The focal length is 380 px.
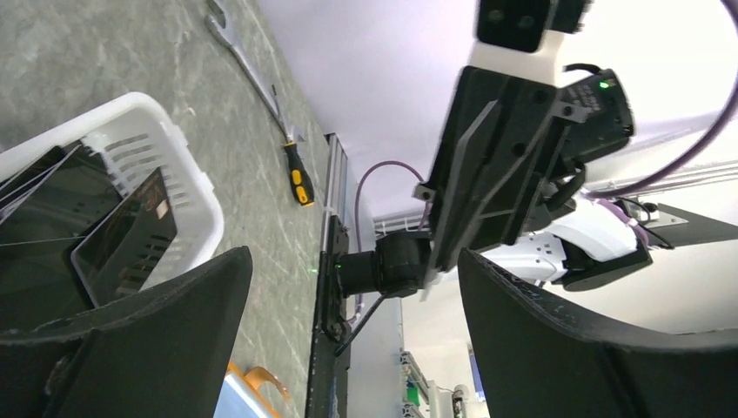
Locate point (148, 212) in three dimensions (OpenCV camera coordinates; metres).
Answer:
(-0.137, 0.001, 0.233)

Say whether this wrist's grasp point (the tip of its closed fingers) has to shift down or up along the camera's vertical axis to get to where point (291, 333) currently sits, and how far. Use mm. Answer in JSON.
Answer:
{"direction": "down", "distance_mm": 119}

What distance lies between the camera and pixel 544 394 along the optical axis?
76mm

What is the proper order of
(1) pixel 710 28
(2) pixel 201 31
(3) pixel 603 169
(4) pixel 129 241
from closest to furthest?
(4) pixel 129 241 → (2) pixel 201 31 → (1) pixel 710 28 → (3) pixel 603 169

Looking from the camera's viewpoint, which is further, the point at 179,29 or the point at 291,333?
the point at 291,333

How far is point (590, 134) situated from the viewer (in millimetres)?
285

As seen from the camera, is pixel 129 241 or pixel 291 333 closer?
pixel 129 241

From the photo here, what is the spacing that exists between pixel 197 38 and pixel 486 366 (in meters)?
0.37

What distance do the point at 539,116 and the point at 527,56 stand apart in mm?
42

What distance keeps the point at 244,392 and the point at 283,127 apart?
0.32 meters

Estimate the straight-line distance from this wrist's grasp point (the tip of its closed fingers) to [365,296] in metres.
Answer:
0.53

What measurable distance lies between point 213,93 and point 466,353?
2525 millimetres

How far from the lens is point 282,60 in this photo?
0.55 meters

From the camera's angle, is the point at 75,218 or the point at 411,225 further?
the point at 411,225

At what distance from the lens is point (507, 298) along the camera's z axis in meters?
0.10

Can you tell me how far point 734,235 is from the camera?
693 mm

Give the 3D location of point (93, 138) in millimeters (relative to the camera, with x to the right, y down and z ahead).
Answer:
(-165, -44, 224)

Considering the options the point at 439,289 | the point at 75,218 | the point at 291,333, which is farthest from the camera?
the point at 439,289

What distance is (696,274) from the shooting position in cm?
169.3

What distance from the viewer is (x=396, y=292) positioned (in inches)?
20.48

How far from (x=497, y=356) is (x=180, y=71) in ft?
1.09

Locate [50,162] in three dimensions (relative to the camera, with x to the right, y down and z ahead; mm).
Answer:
(-144, -22, 169)

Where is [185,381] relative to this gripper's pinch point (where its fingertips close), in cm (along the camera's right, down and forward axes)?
(-4.1, 2.7, -5.3)

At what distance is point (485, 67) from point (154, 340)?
0.740ft

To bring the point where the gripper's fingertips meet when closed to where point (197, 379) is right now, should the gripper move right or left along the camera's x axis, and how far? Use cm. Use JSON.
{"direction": "left", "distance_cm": 4.1}

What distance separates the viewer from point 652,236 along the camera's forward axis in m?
0.71

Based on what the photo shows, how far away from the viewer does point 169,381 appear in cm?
8.9
